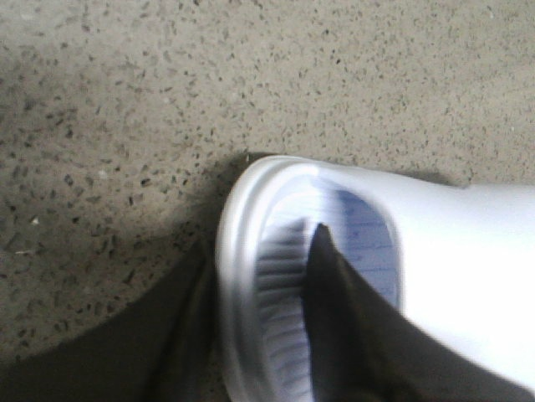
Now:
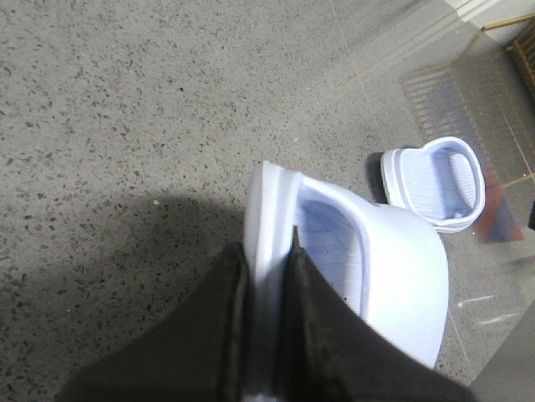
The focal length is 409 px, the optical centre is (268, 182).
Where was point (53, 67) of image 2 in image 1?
[432, 102]
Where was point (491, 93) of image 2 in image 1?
out of view
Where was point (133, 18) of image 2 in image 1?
[488, 45]
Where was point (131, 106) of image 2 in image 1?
[477, 147]
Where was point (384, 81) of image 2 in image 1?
out of view
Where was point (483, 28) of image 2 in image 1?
out of view
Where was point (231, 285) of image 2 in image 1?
on the gripper
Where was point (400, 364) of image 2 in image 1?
on the gripper
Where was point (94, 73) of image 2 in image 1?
[456, 109]
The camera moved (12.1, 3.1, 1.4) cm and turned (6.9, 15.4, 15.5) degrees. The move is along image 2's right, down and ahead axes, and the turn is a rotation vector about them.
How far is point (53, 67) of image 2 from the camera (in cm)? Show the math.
Same point in image 1: (432, 102)
Lens distortion: small
With the camera's turn undone = (432, 102) rotated by (-6.9, -15.4, -15.5) degrees = (295, 132)
Parallax in x = 295 - 53 = 242 px
Pixels from centre = 295 - 268 = 27 px
Depth = (focal length × move right - pixels from centre × move ahead) / parallax = (409 × 12.1 - 27 × 1.4) / 242 = (4948.9 - 37.8) / 242 = 4911.1 / 242 = 20.3 cm
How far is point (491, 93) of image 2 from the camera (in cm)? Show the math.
Same point in image 1: out of view, so can't triangulate
Depth ≈ 95.0 cm
